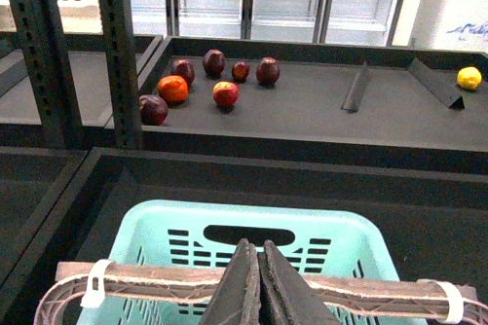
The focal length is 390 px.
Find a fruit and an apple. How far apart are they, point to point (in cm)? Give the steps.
Fruit: pixel (214, 57), depth ≈ 131.8 cm
Apple: pixel (225, 90), depth ≈ 112.8 cm
Offset in the image plane ≈ 15.5 cm
Depth offset = 131.8 − 112.8 = 19.0 cm
Straight-line distance = √(offset in the image plane² + depth offset²) = √(15.5² + 19.0²) = 24.5 cm
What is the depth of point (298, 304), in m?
0.075
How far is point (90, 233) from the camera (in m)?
0.664
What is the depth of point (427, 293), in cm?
21.9
